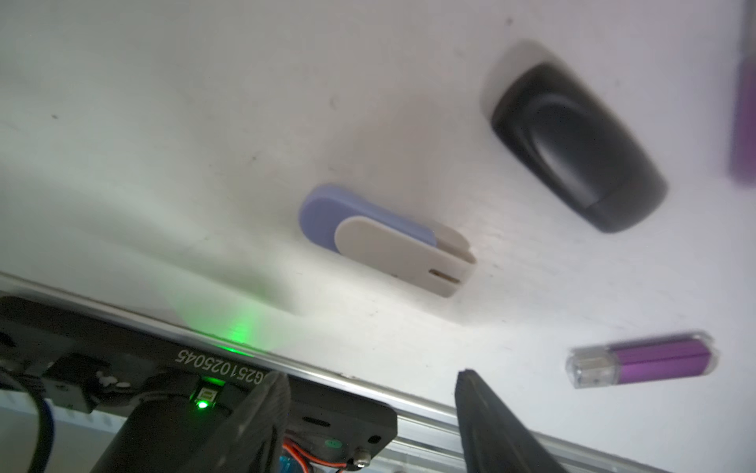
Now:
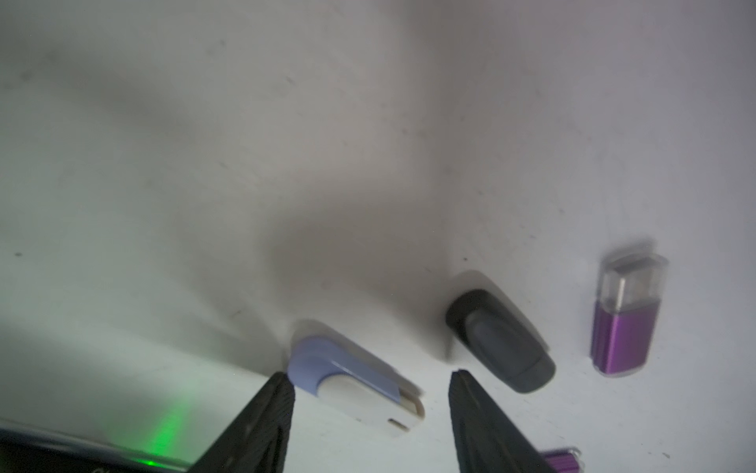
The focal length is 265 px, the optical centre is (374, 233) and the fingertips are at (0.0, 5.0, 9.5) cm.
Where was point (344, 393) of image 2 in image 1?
[367, 241]
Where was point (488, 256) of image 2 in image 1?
[545, 10]
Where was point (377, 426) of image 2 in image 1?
[419, 282]
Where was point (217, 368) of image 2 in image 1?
[251, 236]
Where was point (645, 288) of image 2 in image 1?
out of view
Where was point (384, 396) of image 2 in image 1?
[417, 240]
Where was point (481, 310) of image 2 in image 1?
[540, 99]
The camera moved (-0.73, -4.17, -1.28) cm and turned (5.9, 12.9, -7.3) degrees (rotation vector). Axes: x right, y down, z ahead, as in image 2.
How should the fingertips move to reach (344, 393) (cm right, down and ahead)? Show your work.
In image 1: (367, 241)
Lens distortion: small
With the camera's turn undone = (367, 241) rotated by (-5.9, -12.9, 7.3) degrees = (303, 264)
Shift in y = 264 - 393 = -129 px
Pixels from centre = 264 - 233 = 31 px
Depth = (focal length × move down - pixels from centre × move ahead) / shift = (265 × (-4.17) - 31 × (-1.28)) / (-129) = (-1105.05 - (-39.68)) / (-129) = -1065.37 / (-129) = 8.3 cm
Right of the camera ≈ -0.9 cm
Down from the camera ≈ 4.7 cm
From the fingertips = (right, down, depth) - fingertips = (-0.9, 4.7, 8.3) - (0.0, 5.0, 9.5) = (-0.9, -0.3, -1.2) cm
Between the fingers? yes
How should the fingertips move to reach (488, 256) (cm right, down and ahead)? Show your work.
In image 1: (545, 10)
Lens distortion: small
With the camera's turn undone = (545, 10) rotated by (-5.9, -12.9, 7.3) degrees = (482, 89)
Shift in y = 89 - 256 = -167 px
Pixels from centre = 89 - 233 = -144 px
Depth = (focal length × move down - pixels from centre × move ahead) / shift = (265 × (-4.17) - (-144) × (-1.28)) / (-167) = (-1105.05 - 184.32) / (-167) = -1289.37 / (-167) = 7.7 cm
Right of the camera = (x - centre x) × depth / focal length = (488 - 374) × 7.7 / 265 = 3.3 cm
Down from the camera = (y - centre y) × depth / focal length = (256 - 233) × 7.7 / 265 = 0.7 cm
From the fingertips = (right, down, depth) - fingertips = (3.3, 0.7, 7.7) - (0.0, 5.0, 9.5) = (3.3, -4.3, -1.8) cm
Between the fingers? no
